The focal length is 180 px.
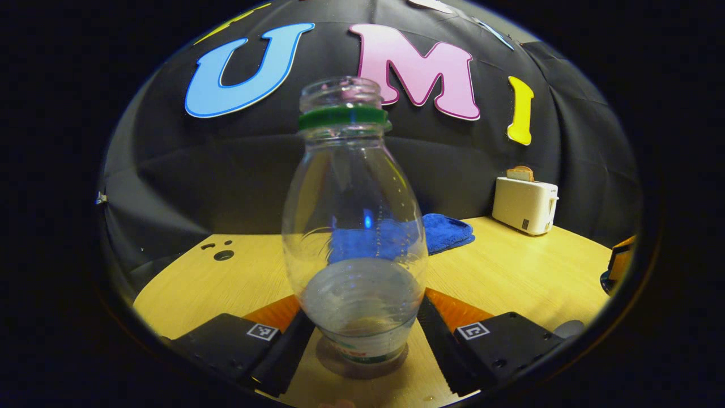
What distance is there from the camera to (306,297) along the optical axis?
0.290 ft

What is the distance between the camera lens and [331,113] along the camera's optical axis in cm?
7.1

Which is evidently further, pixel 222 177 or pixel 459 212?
pixel 459 212

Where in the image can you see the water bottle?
(355,226)

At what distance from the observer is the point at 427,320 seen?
0.09 meters

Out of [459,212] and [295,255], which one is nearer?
[295,255]

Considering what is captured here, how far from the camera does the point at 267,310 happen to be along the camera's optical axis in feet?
0.30

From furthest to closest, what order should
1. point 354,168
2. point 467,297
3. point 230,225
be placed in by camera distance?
1. point 230,225
2. point 467,297
3. point 354,168

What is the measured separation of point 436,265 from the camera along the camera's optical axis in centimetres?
35.5

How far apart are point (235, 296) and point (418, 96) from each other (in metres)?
0.62

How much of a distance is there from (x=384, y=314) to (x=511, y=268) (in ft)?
1.36

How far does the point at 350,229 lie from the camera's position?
0.265ft

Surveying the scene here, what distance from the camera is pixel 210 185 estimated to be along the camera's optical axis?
36.6 cm

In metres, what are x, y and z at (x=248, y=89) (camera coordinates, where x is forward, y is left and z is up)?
(0.249, 0.246, 0.286)

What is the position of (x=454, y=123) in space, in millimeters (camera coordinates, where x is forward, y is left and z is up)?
(396, -247, 255)

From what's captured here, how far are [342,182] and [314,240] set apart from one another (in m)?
0.03

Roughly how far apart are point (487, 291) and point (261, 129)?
61.9 cm

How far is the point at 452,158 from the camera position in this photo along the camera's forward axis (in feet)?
1.50
